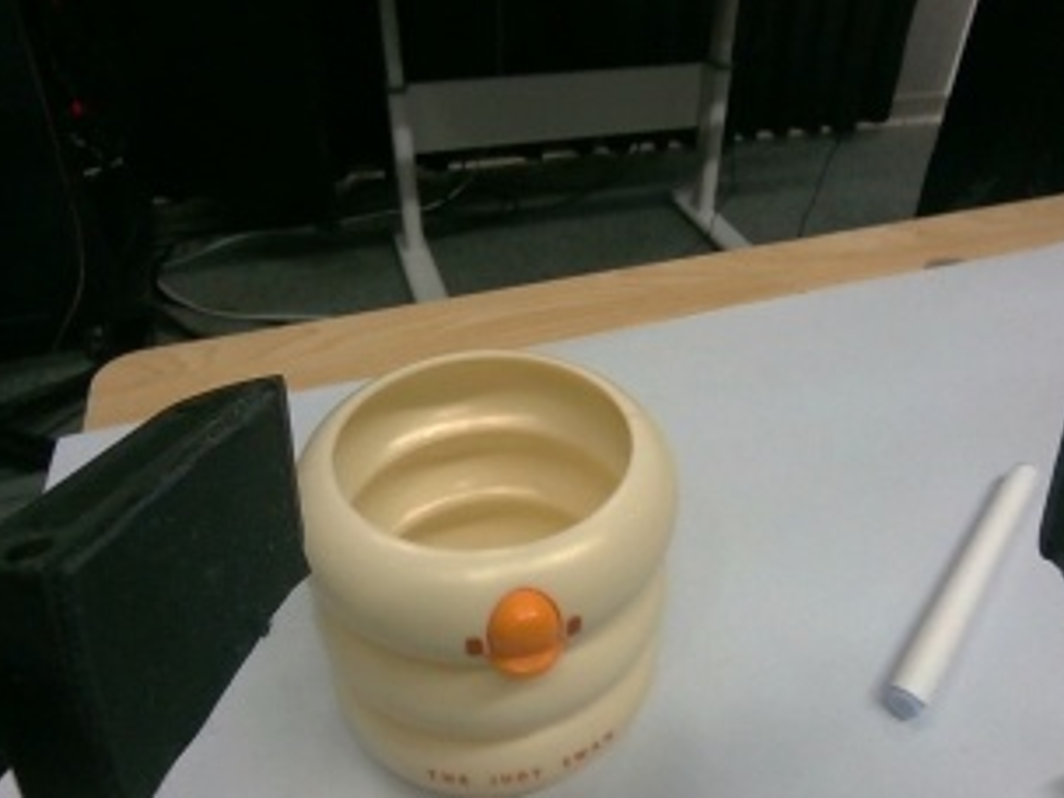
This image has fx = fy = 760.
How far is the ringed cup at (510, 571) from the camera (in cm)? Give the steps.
True size ≈ 8.5 cm
Opposite edges: (317, 593), (665, 554)
Size in pixels = √((665 − 317)² + (593 − 554)²) = 350 px
Distance from the camera = focal length × true size / size in pixels = 760 × 8.5 / 350 = 18.5 cm
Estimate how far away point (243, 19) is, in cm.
144.0
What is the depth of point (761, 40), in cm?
220.4
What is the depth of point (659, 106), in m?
1.836
